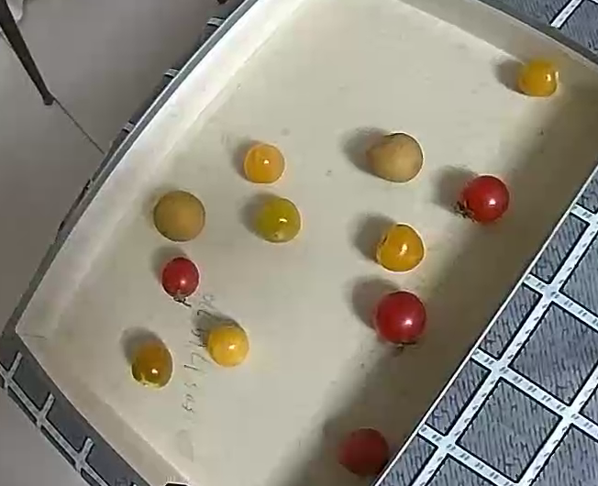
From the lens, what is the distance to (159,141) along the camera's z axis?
313 mm

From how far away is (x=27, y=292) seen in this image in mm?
293

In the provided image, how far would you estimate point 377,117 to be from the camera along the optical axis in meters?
0.289

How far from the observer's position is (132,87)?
1110 millimetres

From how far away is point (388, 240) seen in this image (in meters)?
0.249

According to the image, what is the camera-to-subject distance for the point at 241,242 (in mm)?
289

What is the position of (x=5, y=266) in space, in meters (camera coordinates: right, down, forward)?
(-0.639, 0.025, 1.100)

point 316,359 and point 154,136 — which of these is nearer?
point 316,359

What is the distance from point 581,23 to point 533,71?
61 mm

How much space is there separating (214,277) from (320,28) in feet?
0.510

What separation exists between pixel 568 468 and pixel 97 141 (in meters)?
1.078

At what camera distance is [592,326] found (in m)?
0.229

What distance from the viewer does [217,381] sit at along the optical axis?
27.2cm

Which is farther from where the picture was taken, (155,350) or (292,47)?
(292,47)

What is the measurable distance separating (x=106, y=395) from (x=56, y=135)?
101.1 centimetres

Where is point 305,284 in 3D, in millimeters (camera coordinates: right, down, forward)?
(3, 20, 272)

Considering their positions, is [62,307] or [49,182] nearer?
[62,307]
